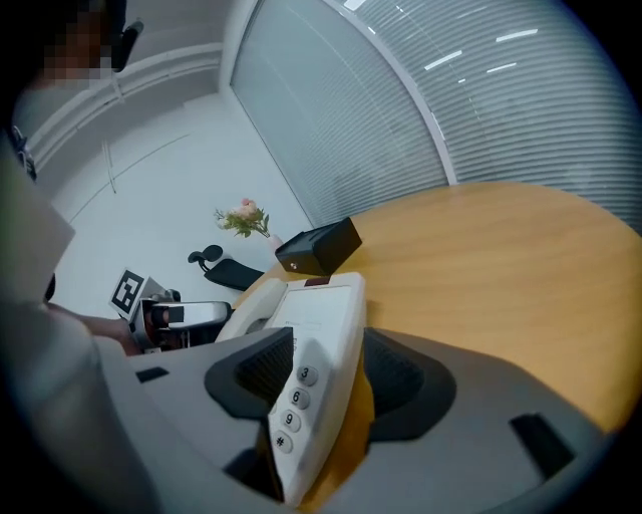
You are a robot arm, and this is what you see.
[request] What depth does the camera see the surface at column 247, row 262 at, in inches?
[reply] I'd estimate 50.3 in.
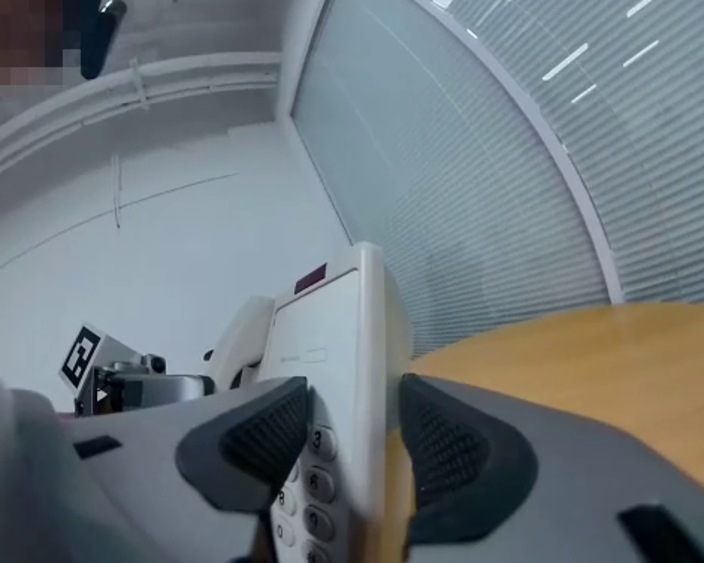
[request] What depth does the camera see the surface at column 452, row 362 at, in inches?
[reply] I'd estimate 23.5 in.
